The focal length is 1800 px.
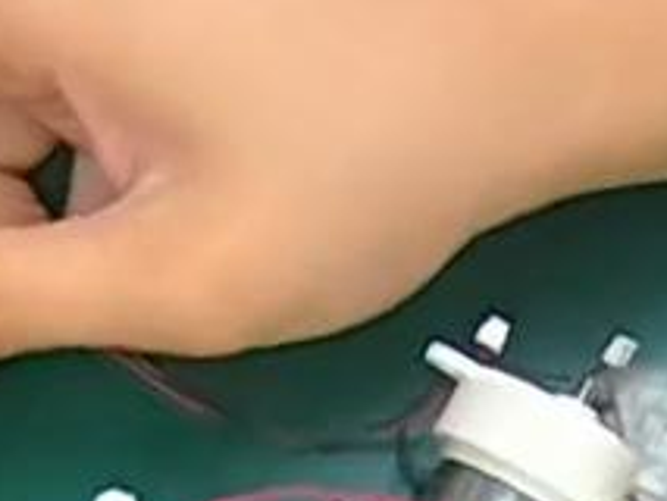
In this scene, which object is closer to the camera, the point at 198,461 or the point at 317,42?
the point at 317,42

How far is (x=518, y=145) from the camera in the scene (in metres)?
0.282

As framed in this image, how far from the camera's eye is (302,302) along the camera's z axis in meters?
0.280

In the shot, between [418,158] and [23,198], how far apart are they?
0.075 metres

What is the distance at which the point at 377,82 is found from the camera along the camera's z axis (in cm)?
27.4

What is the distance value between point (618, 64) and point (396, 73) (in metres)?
0.036

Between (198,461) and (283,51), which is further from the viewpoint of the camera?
(198,461)

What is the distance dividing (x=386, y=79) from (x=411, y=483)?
74mm

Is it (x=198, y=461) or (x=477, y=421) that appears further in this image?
(x=198, y=461)

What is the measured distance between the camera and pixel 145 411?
1.016 feet

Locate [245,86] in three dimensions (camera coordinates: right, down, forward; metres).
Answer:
(-0.013, -0.025, 0.271)

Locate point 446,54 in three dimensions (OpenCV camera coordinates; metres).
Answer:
(0.017, -0.030, 0.275)

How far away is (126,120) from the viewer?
0.901ft

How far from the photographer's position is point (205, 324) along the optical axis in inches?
10.88

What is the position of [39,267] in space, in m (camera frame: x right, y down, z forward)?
(-0.045, 0.003, 0.276)

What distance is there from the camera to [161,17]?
10.63 inches

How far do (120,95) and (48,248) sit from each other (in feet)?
0.085

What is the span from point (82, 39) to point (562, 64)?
2.89 inches

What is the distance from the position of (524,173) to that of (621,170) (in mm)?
18

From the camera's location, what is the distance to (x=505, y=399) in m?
0.278

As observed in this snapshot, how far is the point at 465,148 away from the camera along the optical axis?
0.281 m
